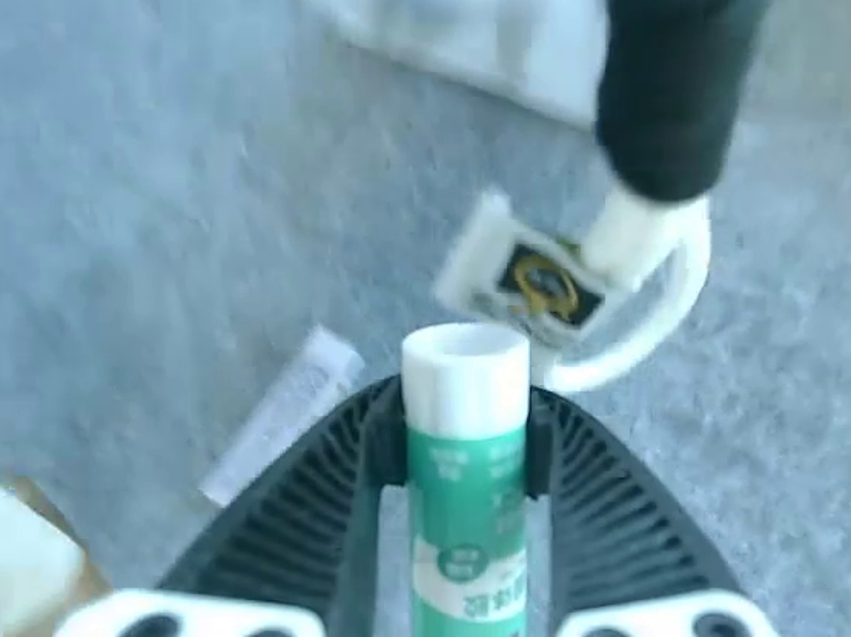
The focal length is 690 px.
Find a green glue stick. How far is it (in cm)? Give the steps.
Location: (463, 482)
Endpoints: (409, 479), (524, 479)
Apparent size = 524 − 409 = 115 px
Physical size ≈ 2.0 cm
Depth = focal length × physical size ÷ apparent size = 690 × 2.0 ÷ 115 = 12.0 cm
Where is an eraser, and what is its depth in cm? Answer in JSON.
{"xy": [284, 416], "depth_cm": 22.7}
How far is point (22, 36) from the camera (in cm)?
29.0
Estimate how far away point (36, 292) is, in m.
0.247
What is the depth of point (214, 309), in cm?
24.3
